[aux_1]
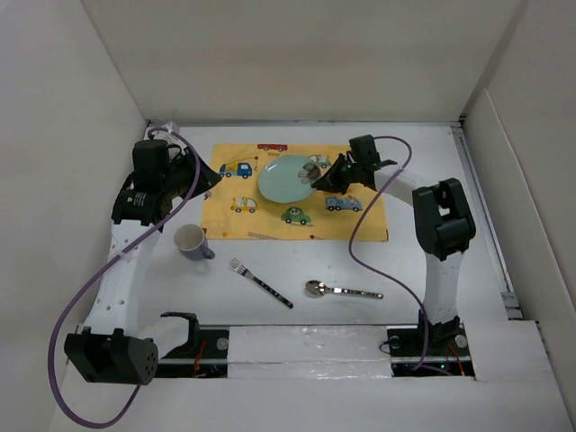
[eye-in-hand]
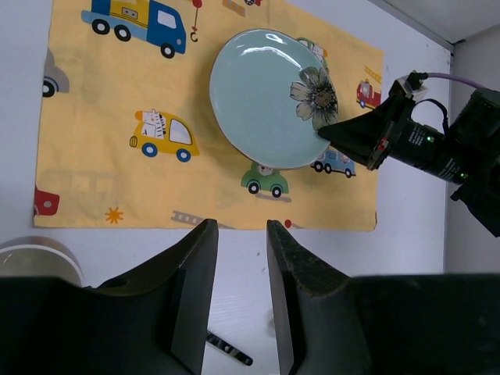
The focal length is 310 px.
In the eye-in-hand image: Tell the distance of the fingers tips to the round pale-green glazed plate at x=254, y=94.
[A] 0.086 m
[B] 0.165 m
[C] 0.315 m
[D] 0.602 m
C
